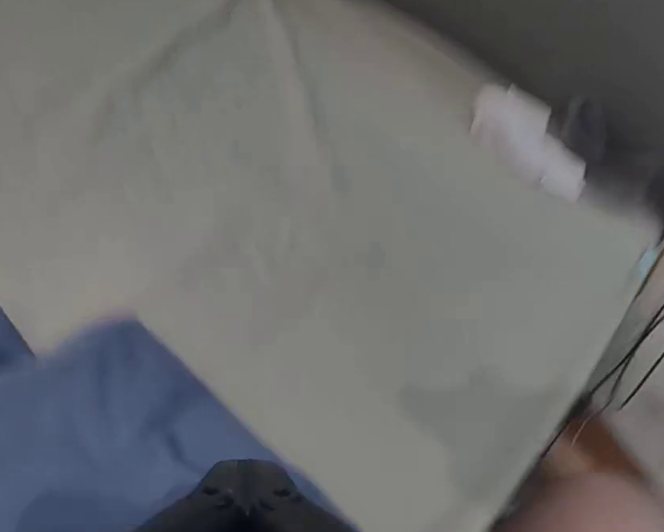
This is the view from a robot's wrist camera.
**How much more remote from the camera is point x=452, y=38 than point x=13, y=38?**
Point x=452, y=38 is farther by 398mm.

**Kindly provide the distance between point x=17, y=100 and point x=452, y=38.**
Straight line: 764mm.

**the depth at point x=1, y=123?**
Point x=1, y=123 sits about 297mm away.

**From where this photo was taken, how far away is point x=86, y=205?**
270mm from the camera.

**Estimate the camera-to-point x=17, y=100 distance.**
323mm from the camera.

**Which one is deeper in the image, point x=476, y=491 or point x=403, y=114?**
Point x=403, y=114 is deeper.

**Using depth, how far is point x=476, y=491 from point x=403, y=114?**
Just about 434mm.

